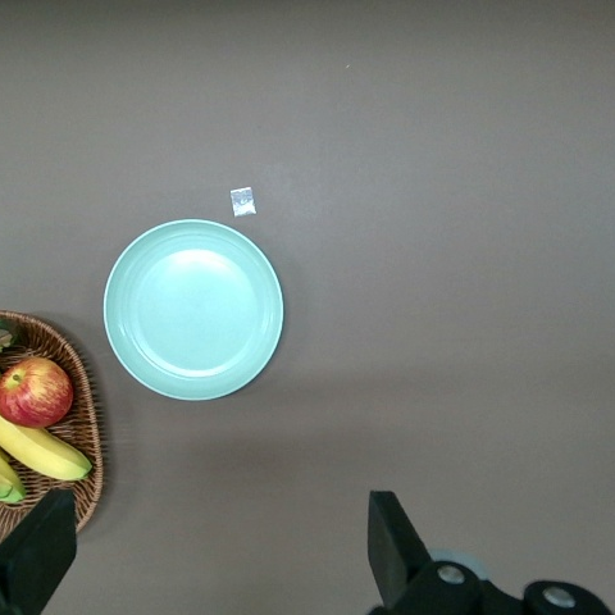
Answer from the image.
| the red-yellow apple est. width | 7.4 centimeters. |
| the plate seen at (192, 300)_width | 19.7 centimeters. |
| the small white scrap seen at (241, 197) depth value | 55.5 centimeters. |
